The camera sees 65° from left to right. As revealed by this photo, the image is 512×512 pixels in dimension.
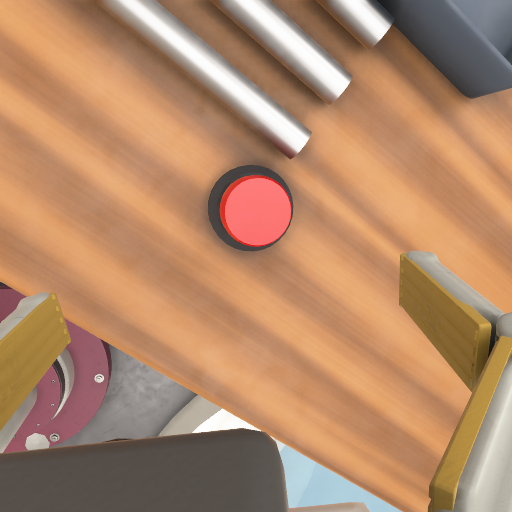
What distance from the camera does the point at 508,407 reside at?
8.8cm

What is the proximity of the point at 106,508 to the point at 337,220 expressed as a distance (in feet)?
1.053

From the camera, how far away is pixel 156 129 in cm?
29.8

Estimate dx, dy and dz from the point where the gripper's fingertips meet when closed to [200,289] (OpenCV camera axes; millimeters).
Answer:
(-35, 10, 156)

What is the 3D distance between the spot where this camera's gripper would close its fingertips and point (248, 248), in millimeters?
147

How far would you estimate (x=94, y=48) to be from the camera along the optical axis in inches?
11.07

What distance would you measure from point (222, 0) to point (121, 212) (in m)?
0.164

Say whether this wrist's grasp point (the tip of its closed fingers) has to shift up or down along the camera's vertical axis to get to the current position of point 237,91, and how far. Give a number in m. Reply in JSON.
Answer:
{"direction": "up", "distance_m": 0.131}

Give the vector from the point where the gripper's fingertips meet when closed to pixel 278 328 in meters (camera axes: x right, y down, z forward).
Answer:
(0.031, 0.045, 0.174)

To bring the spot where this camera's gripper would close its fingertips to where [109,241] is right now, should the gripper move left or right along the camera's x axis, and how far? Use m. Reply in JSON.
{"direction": "left", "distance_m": 0.102}

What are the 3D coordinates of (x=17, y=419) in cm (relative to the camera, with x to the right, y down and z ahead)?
(-52.9, 36.3, 88.5)

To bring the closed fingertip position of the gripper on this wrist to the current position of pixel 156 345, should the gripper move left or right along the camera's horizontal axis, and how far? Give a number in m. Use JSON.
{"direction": "left", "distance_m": 0.071}

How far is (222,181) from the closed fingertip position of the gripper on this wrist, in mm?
152

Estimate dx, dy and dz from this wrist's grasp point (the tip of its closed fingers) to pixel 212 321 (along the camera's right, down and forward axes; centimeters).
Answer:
(-2.5, 3.7, 16.3)

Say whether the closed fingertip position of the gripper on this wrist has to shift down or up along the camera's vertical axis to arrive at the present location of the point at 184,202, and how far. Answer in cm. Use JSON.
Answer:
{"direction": "up", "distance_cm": 6.0}

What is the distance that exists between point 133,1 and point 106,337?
0.793 feet

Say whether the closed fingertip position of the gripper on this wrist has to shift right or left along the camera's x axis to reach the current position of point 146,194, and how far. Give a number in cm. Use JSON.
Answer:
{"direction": "left", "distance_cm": 7.3}

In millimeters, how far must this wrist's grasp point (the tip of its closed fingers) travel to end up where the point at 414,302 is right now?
74

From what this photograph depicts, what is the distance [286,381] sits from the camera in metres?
0.357

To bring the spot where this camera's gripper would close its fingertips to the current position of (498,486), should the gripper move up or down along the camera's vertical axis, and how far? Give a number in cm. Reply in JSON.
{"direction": "down", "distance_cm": 2.5}
